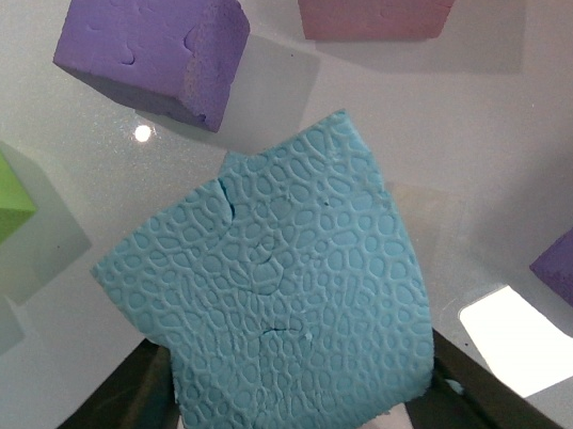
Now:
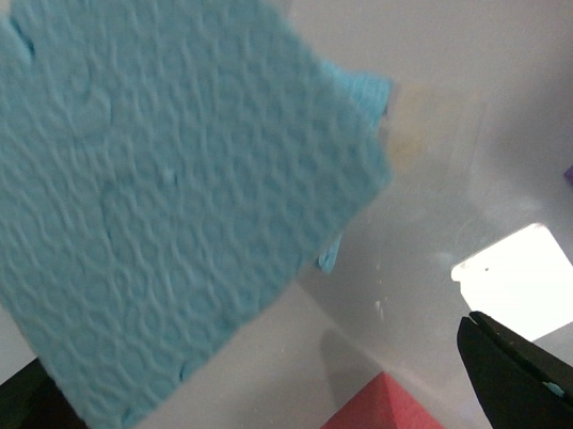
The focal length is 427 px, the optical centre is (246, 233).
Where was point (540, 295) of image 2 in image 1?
[513, 367]
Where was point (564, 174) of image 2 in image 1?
[530, 266]
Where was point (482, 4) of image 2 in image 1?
[461, 122]
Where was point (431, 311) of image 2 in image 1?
hidden
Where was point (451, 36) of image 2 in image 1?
[436, 146]
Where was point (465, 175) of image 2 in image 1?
[448, 261]
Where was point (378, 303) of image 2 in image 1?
hidden
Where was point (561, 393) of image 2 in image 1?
on the gripper
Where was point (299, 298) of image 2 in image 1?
hidden
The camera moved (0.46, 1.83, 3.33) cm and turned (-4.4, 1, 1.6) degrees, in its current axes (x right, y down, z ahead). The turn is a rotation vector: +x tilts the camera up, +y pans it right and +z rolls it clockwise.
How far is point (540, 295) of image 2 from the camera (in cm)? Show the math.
In image 1: (513, 367)
Lens distortion: small
With the camera's turn undone = (513, 367) rotated by (4.4, -1, -1.6) degrees = (501, 323)
Disparity in x = 501 - 540 = -39 px
Pixels from centre = 501 - 246 = 255 px
Depth = (focal length * move right - pixels from centre * move ahead) / disparity = (427 * 0.46 - 255 * 3.33) / (-39) = (196.42 - 849.15) / (-39) = -652.73 / (-39) = 16.7 cm
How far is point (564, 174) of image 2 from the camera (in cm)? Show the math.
In image 1: (530, 266)
Lens distortion: small
With the camera's turn undone = (530, 266) rotated by (4.4, -1, -1.6) degrees = (519, 225)
Disparity in y = 225 - 174 = 51 px
Pixels from centre = 225 - 233 = -8 px
Depth = (focal length * move down - pixels from centre * move ahead) / disparity = (427 * 1.83 - (-8) * 3.33) / 51 = (781.41 - (-26.64)) / 51 = 808.05 / 51 = 15.8 cm
